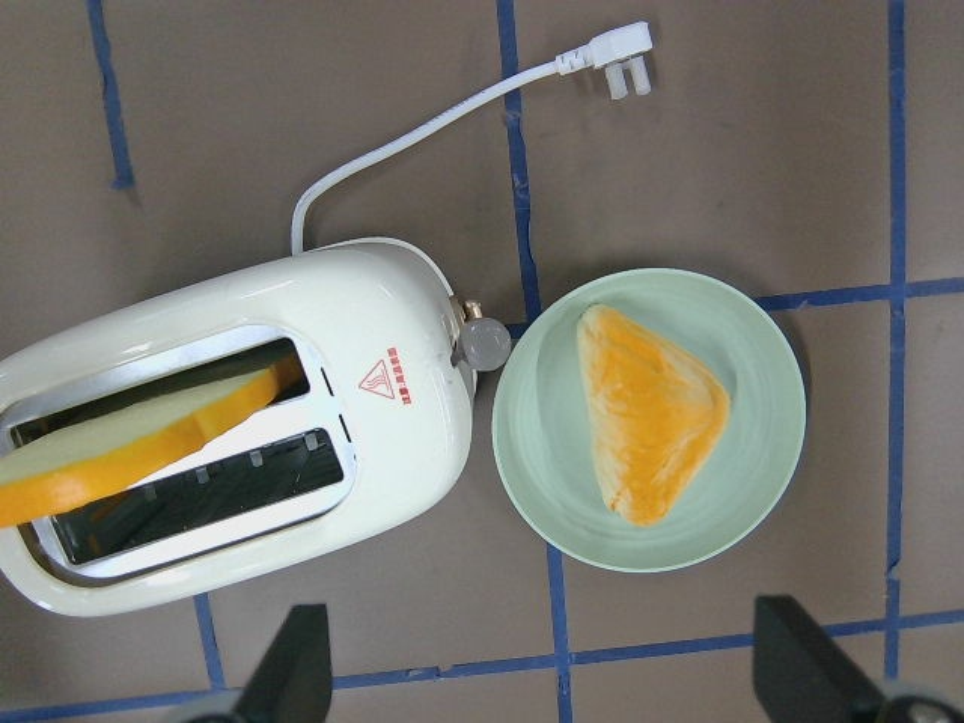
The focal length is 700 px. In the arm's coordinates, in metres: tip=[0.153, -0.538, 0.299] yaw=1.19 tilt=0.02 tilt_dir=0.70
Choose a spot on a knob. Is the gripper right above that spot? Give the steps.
Knob: at (485, 341)
Where the gripper would land: (497, 402)
Gap right in the picture ≈ -0.008 m
Gap up in the picture ≈ 0.049 m
Picture right, in the arm's axes = (cos(yaw), sin(yaw)) = (cos(1.19), sin(1.19)) = (0.372, 0.928)
Picture up, in the arm's axes = (-sin(yaw), cos(yaw)) = (-0.928, 0.372)
Move = gap right * picture right + gap up * picture up = -0.008 * (0.372, 0.928) + 0.049 * (-0.928, 0.372) = (-0.048, 0.011) m
Target = tip + move = (0.153, -0.538) + (-0.048, 0.011) = (0.105, -0.527) m
Length of the move = sqrt((-0.048)^2 + 0.011^2) = 0.049 m
Lined up (within 0.02 m)? 0.049 >= 0.02, so no
